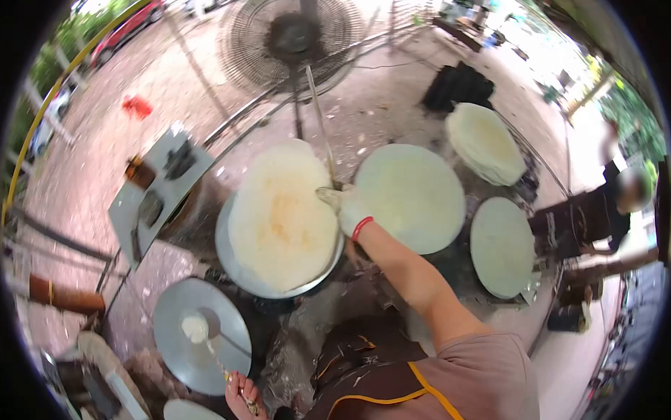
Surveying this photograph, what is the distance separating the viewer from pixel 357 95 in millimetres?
1992

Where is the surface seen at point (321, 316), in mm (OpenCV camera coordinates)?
(-87, 656, 1252)

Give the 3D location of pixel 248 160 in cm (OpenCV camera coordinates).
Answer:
(-67.4, -38.5, 159.6)

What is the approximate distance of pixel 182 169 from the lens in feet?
1.874

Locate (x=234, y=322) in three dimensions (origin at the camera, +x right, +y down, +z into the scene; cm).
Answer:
(-29.3, 32.2, 52.8)

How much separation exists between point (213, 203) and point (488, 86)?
7.750ft

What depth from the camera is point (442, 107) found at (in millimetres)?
1784

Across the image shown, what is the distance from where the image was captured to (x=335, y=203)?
0.423m

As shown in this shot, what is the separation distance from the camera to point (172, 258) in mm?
1338

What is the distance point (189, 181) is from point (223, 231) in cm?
19.5

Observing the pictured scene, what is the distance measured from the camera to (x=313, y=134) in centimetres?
175.0

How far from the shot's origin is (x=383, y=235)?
1.326 ft

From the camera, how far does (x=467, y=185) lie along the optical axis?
149.2 centimetres

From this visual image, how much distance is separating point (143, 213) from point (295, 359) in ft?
4.024

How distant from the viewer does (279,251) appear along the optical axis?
1.739 feet
